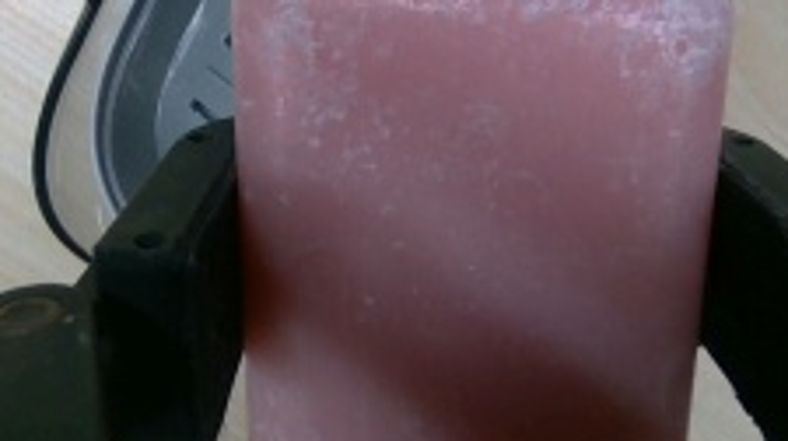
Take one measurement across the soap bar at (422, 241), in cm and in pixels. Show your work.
Physical size: about 4.5 cm
Opposite edges: (243, 241), (705, 241)
Size in pixels = 705 - 243 = 462 px
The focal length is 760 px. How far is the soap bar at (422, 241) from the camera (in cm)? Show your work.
Depth = focal length * physical size / size in pixels = 760 * 4.5 / 462 = 7.4 cm
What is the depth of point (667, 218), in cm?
6.9
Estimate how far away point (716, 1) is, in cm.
6.6
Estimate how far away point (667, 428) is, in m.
0.08
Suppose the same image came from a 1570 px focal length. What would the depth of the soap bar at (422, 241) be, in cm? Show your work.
Depth = focal length * physical size / size in pixels = 1570 * 4.5 / 462 = 15.3 cm
